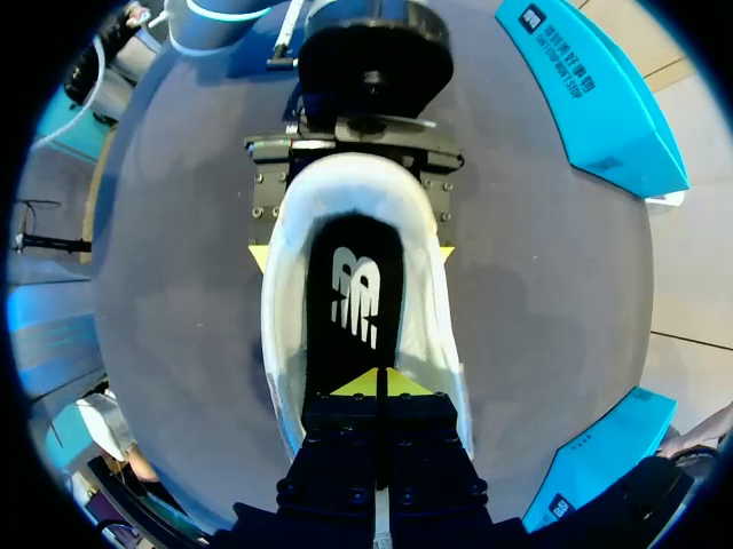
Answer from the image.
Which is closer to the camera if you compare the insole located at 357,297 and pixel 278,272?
pixel 278,272
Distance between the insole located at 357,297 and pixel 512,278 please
around 14.6 centimeters
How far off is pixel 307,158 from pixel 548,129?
around 28.9 centimeters
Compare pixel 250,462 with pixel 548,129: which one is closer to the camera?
pixel 250,462
